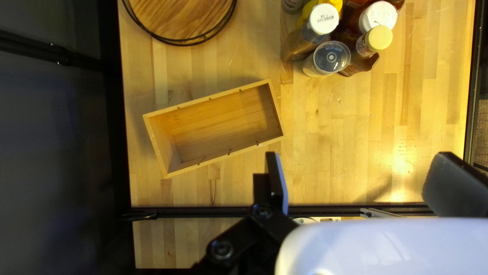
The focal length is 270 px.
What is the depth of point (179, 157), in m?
0.612
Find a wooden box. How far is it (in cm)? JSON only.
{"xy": [214, 127], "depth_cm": 60.2}
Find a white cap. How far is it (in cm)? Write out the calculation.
Pixel: (324, 14)
Endpoints: (308, 19), (338, 19)
Apparent size = 338 − 308 = 30 px
Real size ≈ 4.2 cm
Depth = focal length × real size / apparent size = 270 × 4.2 / 30 = 37.8 cm
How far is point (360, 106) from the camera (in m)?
0.595
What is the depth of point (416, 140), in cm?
60.0
